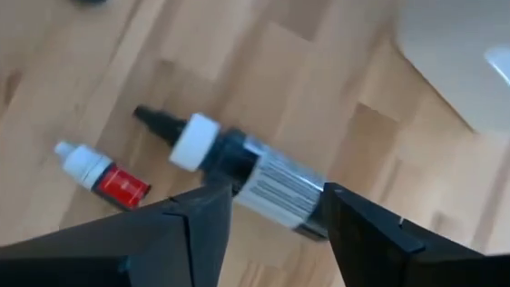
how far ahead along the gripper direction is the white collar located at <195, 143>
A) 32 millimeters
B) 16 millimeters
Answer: A
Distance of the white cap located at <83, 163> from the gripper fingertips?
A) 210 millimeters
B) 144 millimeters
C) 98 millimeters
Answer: C
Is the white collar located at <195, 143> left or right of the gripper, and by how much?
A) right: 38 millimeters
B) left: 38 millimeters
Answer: B
